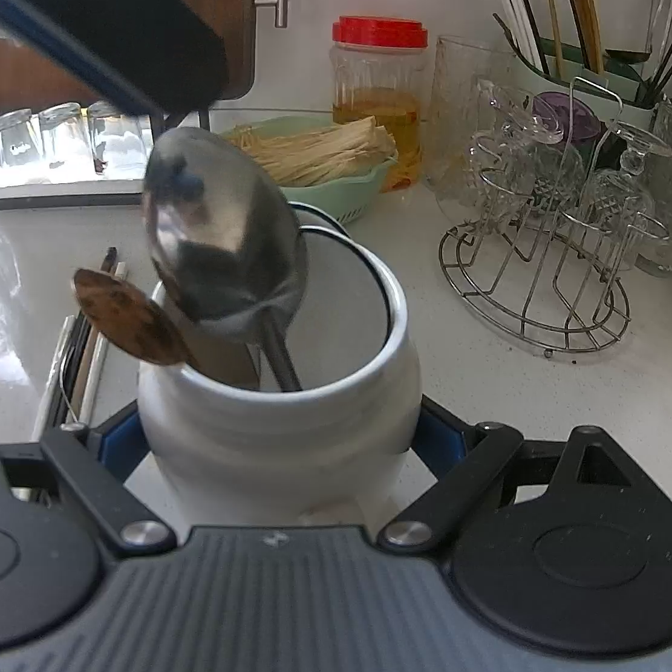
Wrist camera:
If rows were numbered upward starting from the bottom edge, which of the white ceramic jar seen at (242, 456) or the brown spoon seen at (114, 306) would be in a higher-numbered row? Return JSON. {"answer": "the brown spoon"}
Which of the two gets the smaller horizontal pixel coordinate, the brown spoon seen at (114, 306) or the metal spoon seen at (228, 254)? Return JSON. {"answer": "the brown spoon"}
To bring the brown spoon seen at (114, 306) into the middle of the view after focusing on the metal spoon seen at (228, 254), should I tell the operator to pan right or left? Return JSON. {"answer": "left"}
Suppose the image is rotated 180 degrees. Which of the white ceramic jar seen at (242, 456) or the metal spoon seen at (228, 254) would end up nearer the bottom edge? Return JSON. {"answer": "the metal spoon"}
